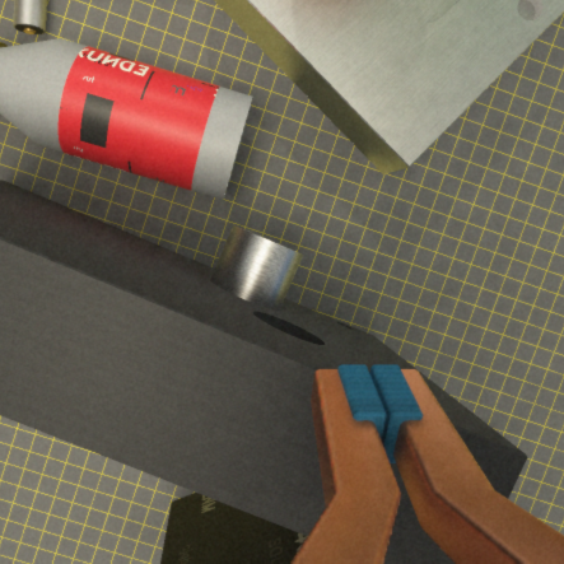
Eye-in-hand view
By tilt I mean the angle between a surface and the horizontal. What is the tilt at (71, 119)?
26 deg

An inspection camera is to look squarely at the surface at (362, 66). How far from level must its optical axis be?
90 deg

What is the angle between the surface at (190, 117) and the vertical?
81 deg

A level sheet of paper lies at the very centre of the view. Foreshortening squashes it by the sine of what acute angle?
81 deg

